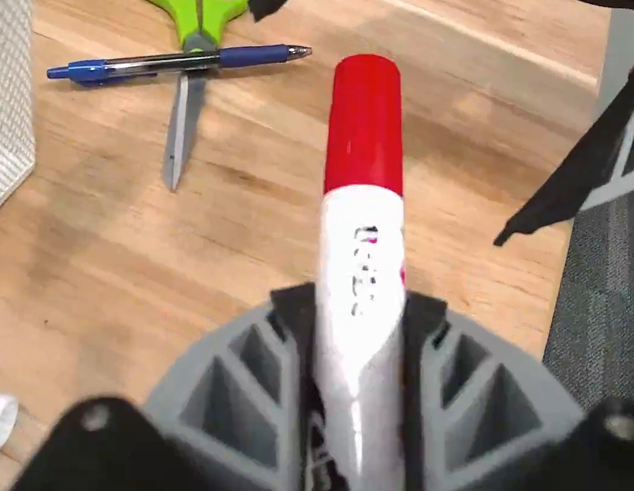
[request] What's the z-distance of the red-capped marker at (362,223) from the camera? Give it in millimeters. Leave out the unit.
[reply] 114
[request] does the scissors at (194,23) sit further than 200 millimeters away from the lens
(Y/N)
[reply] Y.
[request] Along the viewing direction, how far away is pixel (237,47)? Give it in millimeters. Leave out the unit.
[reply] 342
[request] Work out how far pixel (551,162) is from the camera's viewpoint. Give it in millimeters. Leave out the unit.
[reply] 331
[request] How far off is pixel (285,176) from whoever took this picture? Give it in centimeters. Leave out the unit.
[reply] 29.0
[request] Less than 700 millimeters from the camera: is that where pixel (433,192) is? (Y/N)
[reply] Y.
